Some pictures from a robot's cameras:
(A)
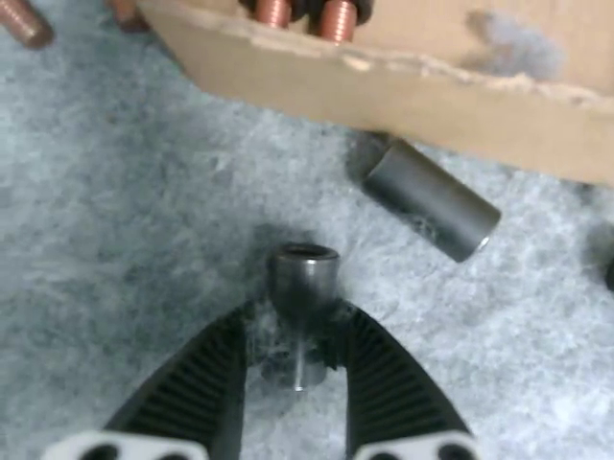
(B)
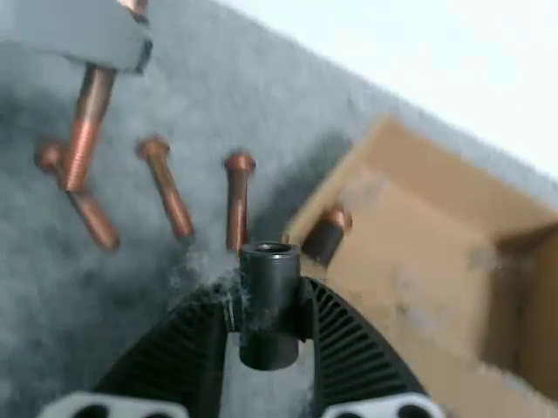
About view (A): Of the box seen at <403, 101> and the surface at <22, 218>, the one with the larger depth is the surface at <22, 218>.
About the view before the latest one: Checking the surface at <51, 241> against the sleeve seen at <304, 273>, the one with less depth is the sleeve seen at <304, 273>.
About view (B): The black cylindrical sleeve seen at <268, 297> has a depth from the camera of 109 millimeters.
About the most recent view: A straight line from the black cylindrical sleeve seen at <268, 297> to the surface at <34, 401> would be 110 millimeters long.
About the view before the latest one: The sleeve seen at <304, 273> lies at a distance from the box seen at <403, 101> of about 46 millimeters.
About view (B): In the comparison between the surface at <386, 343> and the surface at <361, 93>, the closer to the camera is the surface at <386, 343>.
